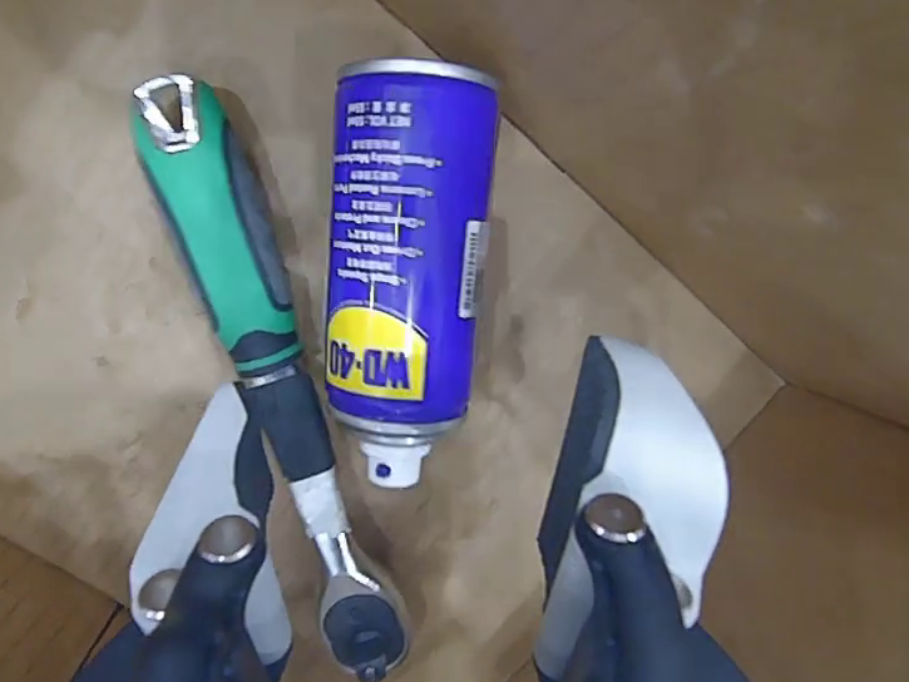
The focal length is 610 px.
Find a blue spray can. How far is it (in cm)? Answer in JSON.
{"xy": [403, 247], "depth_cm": 15.1}
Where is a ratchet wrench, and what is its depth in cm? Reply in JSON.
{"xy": [217, 222], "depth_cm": 16.6}
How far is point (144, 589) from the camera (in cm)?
8.3
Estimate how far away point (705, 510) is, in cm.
8.8
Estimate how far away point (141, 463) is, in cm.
20.8
